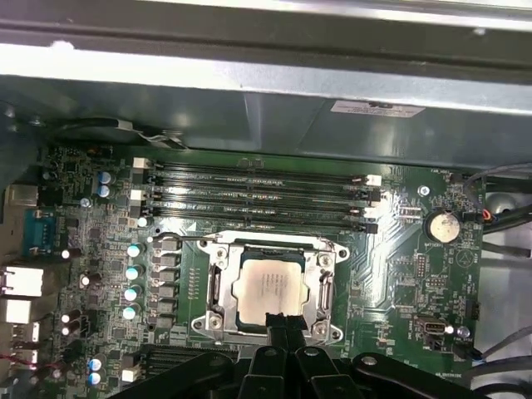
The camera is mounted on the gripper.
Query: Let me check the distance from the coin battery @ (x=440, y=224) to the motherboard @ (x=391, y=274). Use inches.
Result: Approximately 1.9 inches
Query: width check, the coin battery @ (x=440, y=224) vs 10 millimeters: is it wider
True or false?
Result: True
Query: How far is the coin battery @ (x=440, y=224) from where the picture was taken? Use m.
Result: Approximately 0.220 meters
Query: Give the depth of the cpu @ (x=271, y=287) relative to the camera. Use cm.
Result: Approximately 21.7 centimeters
